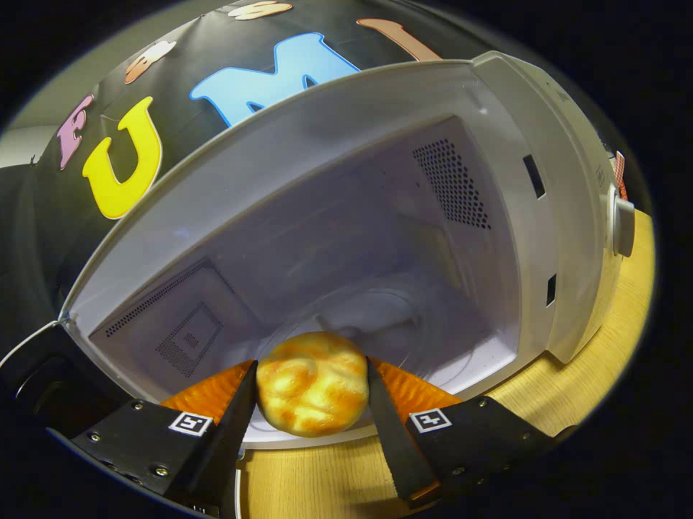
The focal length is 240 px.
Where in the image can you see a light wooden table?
(572,382)

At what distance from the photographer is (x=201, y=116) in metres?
0.303

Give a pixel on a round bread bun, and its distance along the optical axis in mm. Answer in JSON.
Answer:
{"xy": [313, 383], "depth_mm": 93}

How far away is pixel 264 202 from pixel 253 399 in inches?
4.29

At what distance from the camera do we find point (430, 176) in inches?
5.60

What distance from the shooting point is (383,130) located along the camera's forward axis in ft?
0.236

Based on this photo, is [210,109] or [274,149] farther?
[210,109]

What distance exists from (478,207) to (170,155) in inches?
19.58

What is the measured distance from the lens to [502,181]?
3.30 inches

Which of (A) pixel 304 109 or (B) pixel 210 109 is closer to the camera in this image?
(A) pixel 304 109

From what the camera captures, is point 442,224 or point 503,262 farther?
point 442,224

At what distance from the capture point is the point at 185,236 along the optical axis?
2.94 inches

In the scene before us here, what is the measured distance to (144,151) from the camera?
0.993 ft

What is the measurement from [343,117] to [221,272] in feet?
0.954

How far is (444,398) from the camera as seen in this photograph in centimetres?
8.0

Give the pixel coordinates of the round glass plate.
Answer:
[391, 324]

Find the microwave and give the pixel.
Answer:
[362,238]

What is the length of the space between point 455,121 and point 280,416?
0.174m

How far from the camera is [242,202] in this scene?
7.5cm

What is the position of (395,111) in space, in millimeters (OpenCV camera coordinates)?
(21, -62, 69)

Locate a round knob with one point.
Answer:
[622,225]

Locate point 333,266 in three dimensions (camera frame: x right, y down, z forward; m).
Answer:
(-0.016, 0.010, 0.309)
